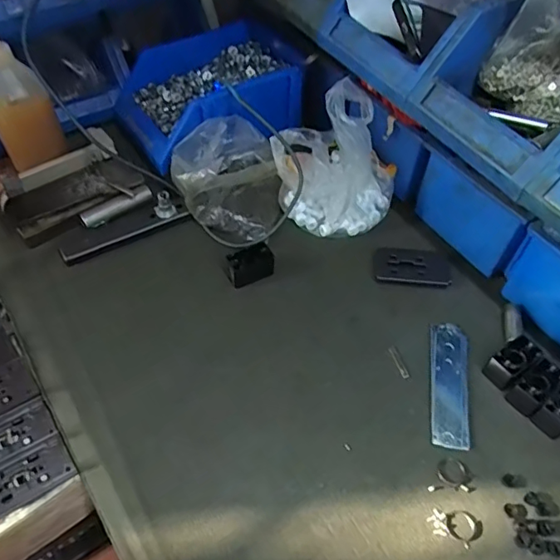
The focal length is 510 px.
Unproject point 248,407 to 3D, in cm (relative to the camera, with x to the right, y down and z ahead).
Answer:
(-3.2, 12.6, 50.2)

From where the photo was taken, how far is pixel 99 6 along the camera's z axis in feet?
2.21

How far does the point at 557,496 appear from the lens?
0.46m

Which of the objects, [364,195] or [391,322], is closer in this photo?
[391,322]

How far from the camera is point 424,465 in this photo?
47.0 cm

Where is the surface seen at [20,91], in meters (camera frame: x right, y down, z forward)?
(-0.299, -0.217, 0.586)

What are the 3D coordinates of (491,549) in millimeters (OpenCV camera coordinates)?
(179, 228, 430)

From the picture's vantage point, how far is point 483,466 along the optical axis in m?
0.47

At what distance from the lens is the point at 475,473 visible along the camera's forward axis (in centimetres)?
46.9

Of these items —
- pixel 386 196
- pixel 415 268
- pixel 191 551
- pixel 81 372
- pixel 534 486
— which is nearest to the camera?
pixel 191 551

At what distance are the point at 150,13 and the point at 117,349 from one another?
1.712 feet

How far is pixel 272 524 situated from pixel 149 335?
0.766 feet

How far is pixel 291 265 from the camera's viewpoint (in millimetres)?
613

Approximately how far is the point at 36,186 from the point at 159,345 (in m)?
0.29

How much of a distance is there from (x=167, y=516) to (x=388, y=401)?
0.23 meters

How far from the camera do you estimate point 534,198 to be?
0.44 metres

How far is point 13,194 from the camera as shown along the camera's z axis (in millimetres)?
604

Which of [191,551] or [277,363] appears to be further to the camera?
[277,363]

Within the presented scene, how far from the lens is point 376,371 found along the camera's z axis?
0.53 metres

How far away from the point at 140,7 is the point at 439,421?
68.2cm

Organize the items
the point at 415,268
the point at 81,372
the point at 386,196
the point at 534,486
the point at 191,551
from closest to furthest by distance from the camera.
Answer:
the point at 191,551 < the point at 534,486 < the point at 81,372 < the point at 415,268 < the point at 386,196

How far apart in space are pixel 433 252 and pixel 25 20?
57.2cm

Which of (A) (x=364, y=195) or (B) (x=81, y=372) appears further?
(A) (x=364, y=195)
